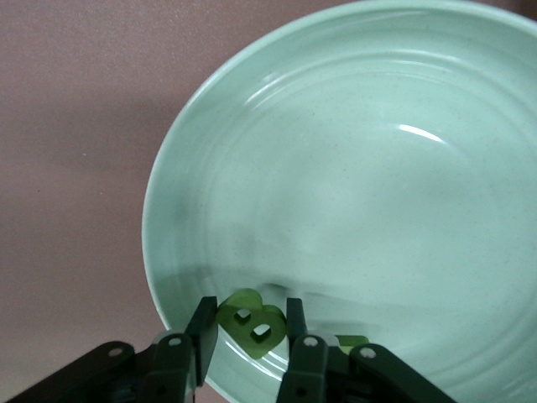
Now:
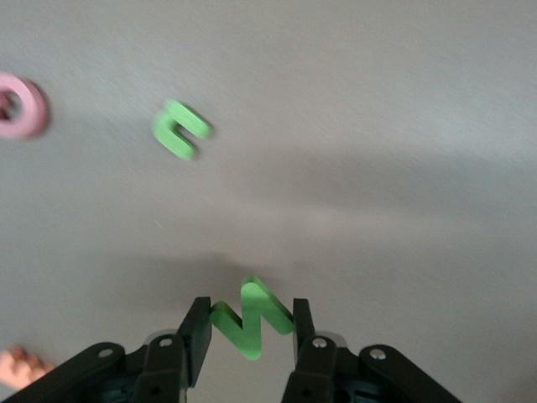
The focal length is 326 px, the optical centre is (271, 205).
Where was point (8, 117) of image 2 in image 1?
out of view
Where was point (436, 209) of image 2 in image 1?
out of view
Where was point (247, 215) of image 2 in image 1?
out of view
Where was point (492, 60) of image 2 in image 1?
out of view
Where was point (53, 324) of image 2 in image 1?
out of view
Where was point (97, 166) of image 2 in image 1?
out of view
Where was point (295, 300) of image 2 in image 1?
on the gripper
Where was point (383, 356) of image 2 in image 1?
on the gripper
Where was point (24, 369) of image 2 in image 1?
out of view
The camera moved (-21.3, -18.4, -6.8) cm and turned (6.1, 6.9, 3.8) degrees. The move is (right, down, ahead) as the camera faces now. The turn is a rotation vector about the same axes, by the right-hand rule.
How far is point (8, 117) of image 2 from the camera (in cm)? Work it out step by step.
Same point in image 1: out of view, so can't triangulate
Depth ≈ 18.0 cm
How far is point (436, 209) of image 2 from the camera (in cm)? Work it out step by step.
Same point in image 1: out of view, so can't triangulate
Depth ≈ 18.5 cm
